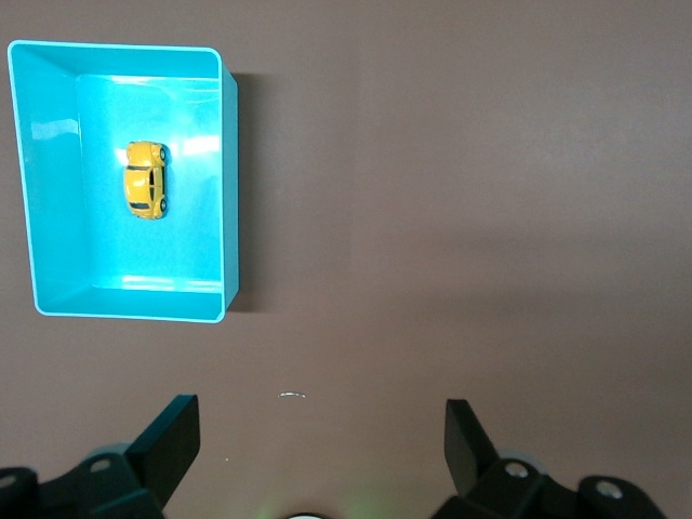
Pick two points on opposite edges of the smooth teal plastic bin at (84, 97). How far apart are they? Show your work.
True size ≈ 32.2 cm
Edges: (122, 46), (124, 317)
Size in pixels = √((124 − 122)² + (317 − 46)²) = 271 px
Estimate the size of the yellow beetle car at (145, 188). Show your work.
True size ≈ 10.2 cm
Edges: (145, 141), (145, 217)
Size in pixels = 217 − 141 = 76 px
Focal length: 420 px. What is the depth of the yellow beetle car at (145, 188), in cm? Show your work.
Depth = focal length × true size / size in pixels = 420 × 10.2 / 76 = 56.4 cm
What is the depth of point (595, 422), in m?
0.653
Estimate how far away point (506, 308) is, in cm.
61.9
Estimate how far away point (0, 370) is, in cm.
64.5
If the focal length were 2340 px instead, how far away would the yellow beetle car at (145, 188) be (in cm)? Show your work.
Depth = focal length × true size / size in pixels = 2340 × 10.2 / 76 = 314.1 cm
